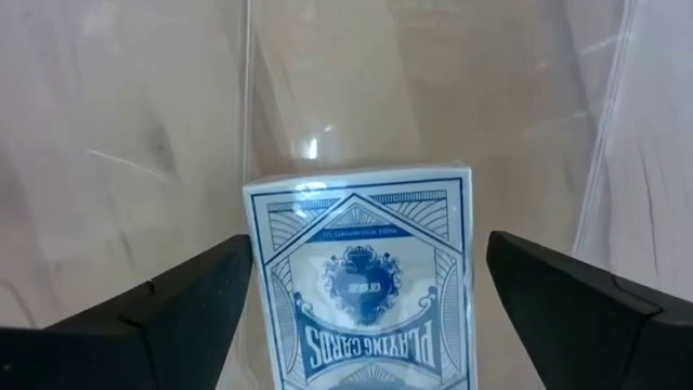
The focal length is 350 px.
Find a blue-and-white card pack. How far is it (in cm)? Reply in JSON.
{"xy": [362, 233], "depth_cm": 10.6}
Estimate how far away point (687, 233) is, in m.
0.121
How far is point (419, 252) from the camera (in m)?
0.106
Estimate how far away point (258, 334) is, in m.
0.142
